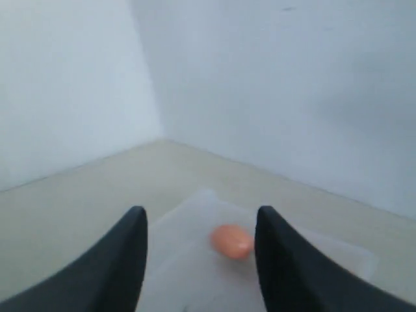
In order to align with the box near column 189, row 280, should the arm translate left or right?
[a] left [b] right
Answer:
[a]
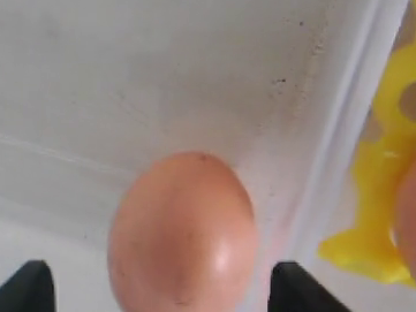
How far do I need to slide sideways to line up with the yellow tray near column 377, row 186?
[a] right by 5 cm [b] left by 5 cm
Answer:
[a]
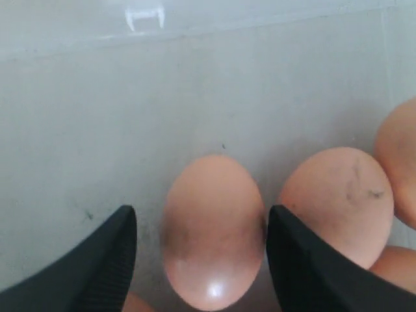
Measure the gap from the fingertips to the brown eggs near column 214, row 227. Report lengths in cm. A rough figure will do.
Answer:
1 cm.
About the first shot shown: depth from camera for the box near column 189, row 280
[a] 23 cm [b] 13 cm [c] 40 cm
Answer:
[c]
